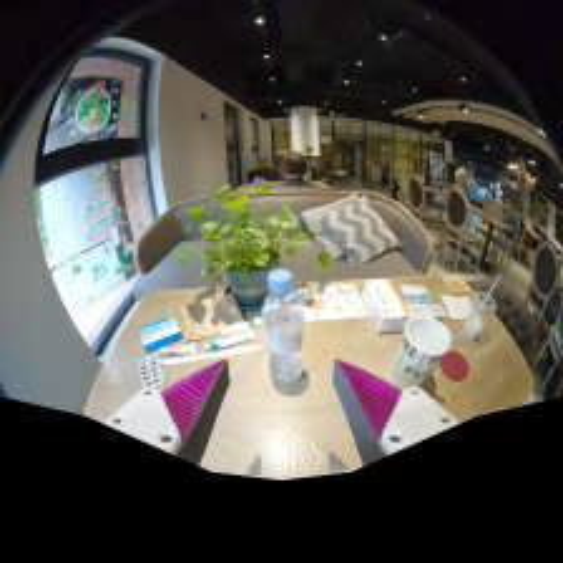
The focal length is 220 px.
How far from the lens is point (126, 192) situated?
3.751 feet

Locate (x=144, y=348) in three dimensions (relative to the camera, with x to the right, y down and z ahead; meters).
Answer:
(-0.322, 0.158, 0.419)

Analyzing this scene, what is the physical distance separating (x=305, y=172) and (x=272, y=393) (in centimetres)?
163.7

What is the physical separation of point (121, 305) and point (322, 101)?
5.328 metres

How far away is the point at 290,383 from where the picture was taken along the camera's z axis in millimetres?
374

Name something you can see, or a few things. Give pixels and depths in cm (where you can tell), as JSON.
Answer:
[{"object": "leafy potted plant", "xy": [250, 245], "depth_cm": 46.8}, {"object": "white cup", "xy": [426, 348]}, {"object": "wooden table", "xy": [277, 433], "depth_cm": 28.7}, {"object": "water bottle", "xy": [285, 335]}, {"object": "patterned cushion", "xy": [355, 227], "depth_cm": 122.4}]

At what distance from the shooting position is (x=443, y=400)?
283 millimetres

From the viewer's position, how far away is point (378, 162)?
503.6 centimetres

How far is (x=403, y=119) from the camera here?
12.989 feet

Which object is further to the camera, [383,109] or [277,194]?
[383,109]

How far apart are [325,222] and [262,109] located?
5159mm

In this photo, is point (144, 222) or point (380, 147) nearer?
point (144, 222)

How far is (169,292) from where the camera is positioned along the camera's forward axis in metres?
0.643

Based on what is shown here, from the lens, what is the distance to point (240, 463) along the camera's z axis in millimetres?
237

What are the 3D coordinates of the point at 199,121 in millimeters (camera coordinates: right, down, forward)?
(-961, -1834, 1897)

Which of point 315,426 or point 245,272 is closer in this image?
point 315,426

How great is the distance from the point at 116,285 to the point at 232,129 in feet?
11.915

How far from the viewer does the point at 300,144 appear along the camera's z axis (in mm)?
4233
